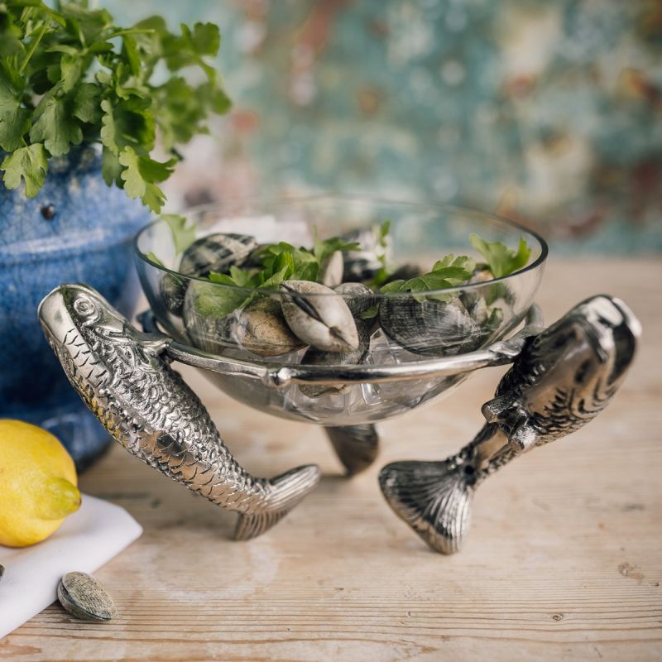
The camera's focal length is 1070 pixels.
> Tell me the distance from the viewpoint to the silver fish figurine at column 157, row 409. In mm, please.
535 mm
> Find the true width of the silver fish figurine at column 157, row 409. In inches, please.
1.7 in
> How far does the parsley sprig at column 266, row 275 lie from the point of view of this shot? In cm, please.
54.6 cm
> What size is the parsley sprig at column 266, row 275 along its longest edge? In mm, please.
87 mm
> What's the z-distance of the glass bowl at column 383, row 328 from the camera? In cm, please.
51.8 cm
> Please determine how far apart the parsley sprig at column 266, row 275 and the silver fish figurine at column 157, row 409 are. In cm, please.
8.7 cm
